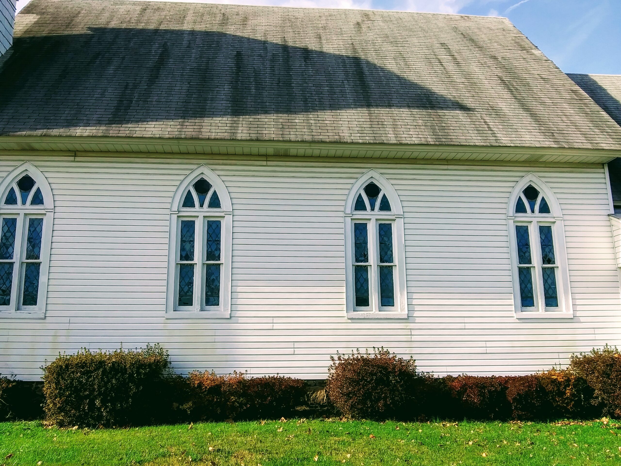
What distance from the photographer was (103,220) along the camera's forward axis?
9.92 metres

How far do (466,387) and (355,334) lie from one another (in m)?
2.32

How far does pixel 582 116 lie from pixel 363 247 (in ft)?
20.6

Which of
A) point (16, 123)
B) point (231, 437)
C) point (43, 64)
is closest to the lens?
point (231, 437)

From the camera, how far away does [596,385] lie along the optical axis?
9.21 meters

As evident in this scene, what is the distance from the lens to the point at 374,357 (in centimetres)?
930

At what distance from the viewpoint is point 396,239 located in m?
10.3

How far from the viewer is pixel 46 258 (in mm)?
9648

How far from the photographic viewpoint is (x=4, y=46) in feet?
40.3

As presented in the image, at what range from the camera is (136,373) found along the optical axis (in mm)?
8477

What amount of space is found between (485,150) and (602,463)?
6195 mm

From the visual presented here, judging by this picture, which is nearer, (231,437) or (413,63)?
(231,437)

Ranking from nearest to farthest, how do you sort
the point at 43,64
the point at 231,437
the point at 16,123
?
1. the point at 231,437
2. the point at 16,123
3. the point at 43,64

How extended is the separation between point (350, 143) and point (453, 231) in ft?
9.72

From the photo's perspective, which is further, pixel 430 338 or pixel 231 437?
pixel 430 338

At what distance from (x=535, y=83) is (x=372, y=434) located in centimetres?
1010

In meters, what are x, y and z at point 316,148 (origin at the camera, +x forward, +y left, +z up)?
(10.17, -0.13, 1.79)

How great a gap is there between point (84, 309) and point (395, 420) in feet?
20.9

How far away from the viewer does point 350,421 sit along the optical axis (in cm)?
866

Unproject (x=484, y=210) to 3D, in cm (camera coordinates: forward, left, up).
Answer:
(1061, -384, 49)

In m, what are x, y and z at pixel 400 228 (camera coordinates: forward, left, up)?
(10.37, -1.95, 0.10)

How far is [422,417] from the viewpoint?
29.1ft
